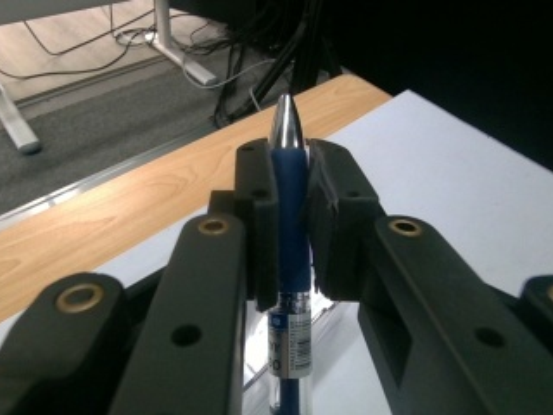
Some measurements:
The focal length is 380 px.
shallower of the spot at pixel <498, 370> and the spot at pixel <548, 248> = the spot at pixel <498, 370>
the spot at pixel <325, 33>/the spot at pixel <384, 94> farther from lens = the spot at pixel <325, 33>
the spot at pixel <403, 33> depth (from camera) = 117.0 cm
camera-to-spot at pixel <398, 116> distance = 48.9 cm
the spot at pixel <529, 210> depth from viewpoint = 40.8 cm
